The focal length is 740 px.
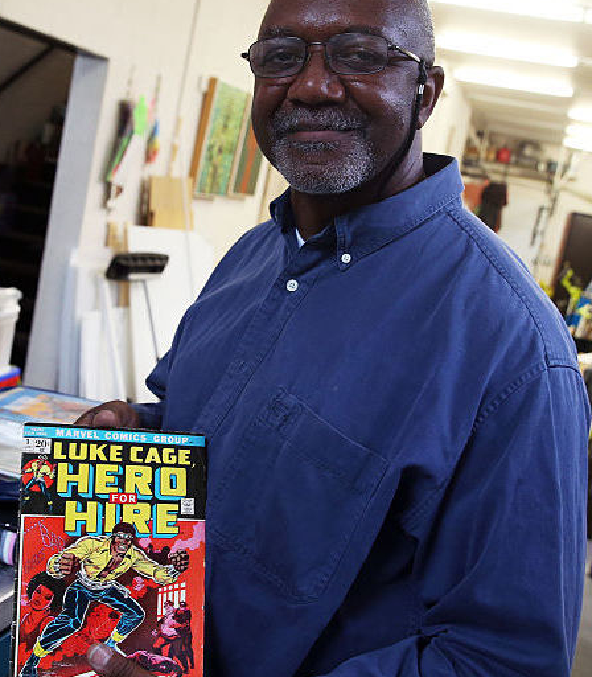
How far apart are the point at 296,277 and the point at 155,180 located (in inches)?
127

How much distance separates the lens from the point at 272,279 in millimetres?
1243

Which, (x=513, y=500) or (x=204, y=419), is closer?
(x=513, y=500)

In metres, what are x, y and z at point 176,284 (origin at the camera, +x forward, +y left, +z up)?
(4.39, 0.71, 0.32)

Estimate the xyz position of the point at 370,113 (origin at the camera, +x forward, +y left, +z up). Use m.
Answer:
(1.08, -0.11, 0.33)

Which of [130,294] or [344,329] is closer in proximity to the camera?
[344,329]

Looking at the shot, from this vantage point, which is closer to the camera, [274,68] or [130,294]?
[274,68]

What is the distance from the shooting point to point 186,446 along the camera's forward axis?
973 mm

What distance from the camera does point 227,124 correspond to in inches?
189

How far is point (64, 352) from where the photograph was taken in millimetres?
3739

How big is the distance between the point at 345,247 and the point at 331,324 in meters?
0.12

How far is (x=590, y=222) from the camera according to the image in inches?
566

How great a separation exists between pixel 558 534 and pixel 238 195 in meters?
4.70

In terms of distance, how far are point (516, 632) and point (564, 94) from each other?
855cm

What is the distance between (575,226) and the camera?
1446 centimetres

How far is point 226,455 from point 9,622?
724mm

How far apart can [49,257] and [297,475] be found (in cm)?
305

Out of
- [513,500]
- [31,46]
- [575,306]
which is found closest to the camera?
[513,500]

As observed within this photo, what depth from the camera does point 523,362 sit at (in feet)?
2.86

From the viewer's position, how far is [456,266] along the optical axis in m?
1.00

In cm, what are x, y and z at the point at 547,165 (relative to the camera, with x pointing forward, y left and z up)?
(1409, -481, 329)

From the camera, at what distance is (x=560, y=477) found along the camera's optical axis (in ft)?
2.75

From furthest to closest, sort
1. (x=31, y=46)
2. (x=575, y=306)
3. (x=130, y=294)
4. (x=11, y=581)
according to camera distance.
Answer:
1. (x=575, y=306)
2. (x=31, y=46)
3. (x=130, y=294)
4. (x=11, y=581)
